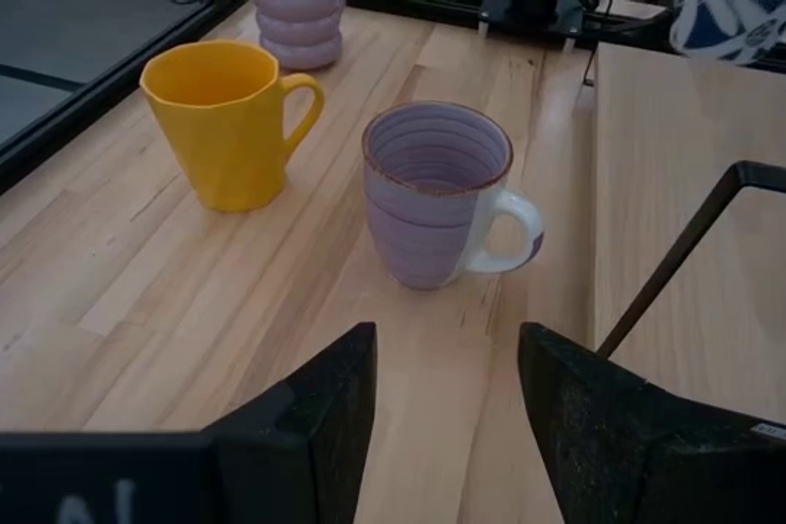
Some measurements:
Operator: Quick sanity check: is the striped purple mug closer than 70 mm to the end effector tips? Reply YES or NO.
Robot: NO
